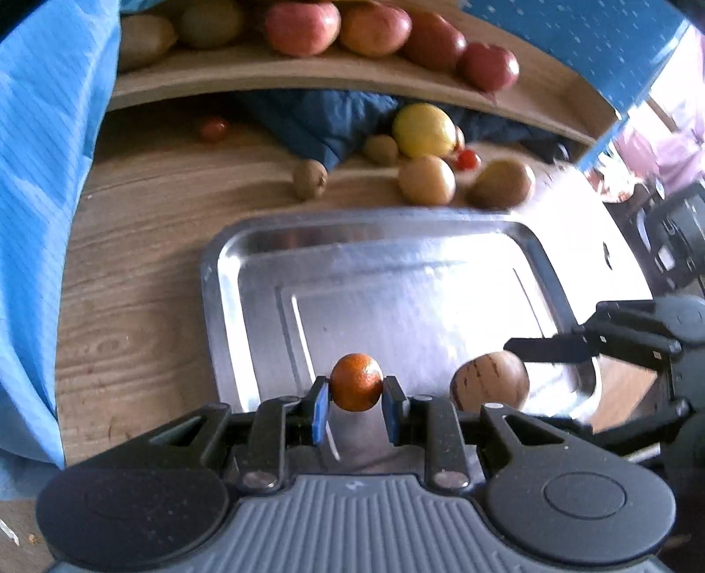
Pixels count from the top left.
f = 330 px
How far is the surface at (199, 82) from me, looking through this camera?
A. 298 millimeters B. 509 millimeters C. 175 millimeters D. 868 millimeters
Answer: C. 175 millimeters
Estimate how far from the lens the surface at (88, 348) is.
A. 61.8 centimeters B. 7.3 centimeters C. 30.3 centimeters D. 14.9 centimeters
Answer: D. 14.9 centimeters
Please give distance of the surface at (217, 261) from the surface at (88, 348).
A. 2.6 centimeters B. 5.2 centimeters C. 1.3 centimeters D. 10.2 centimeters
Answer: D. 10.2 centimeters
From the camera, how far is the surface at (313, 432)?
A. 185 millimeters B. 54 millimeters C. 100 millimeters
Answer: C. 100 millimeters
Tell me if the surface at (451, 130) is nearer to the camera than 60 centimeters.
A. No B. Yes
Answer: B. Yes
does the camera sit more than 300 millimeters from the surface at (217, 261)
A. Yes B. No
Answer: B. No
